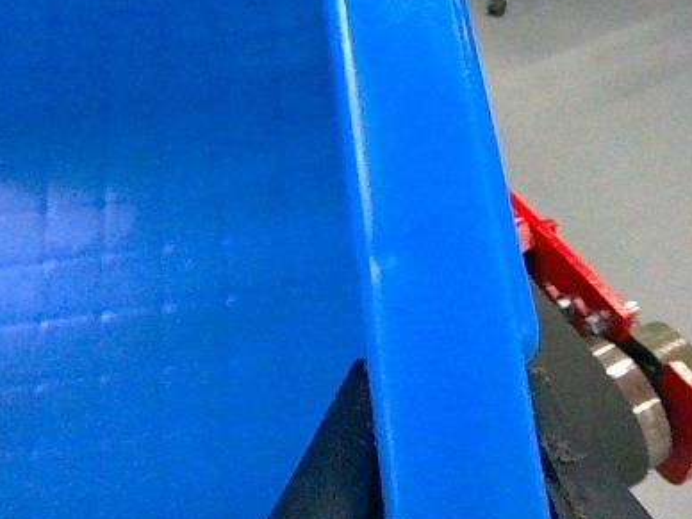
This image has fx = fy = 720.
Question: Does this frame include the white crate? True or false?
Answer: false

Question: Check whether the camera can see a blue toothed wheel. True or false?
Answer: false

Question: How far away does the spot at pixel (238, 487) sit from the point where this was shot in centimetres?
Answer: approximately 22.6 cm

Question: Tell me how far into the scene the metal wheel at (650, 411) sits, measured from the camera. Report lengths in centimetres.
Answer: approximately 44.2 cm

